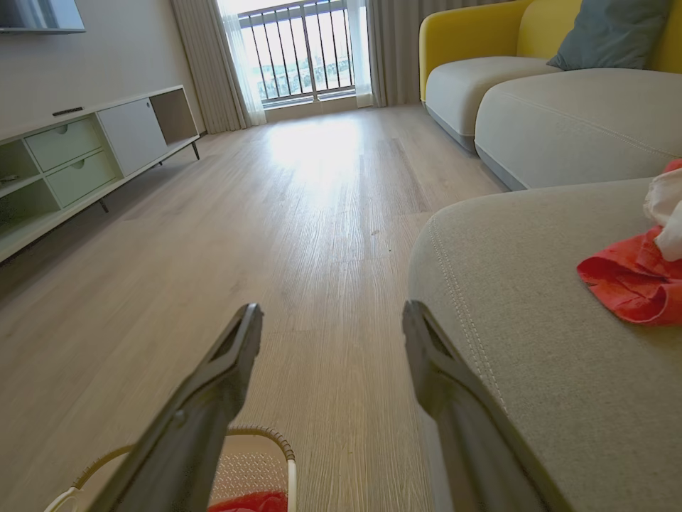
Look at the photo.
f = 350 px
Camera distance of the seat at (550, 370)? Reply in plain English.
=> The camera sees the seat at (550, 370) at a depth of 0.25 meters.
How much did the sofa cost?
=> The photo can't show what the sofa cost.
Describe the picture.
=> A gripper points across a living room with a wood-look floor, a long sofa on the right with red and white fabric on it, a low TV cabinet on the left, a basket at the bottom, and a curtained window at the far end.
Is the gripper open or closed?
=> The gripper is open, with a wide gap between its fingers.
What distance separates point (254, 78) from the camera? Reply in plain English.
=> The distance from the camera to point (254, 78) is 3.34 meters.
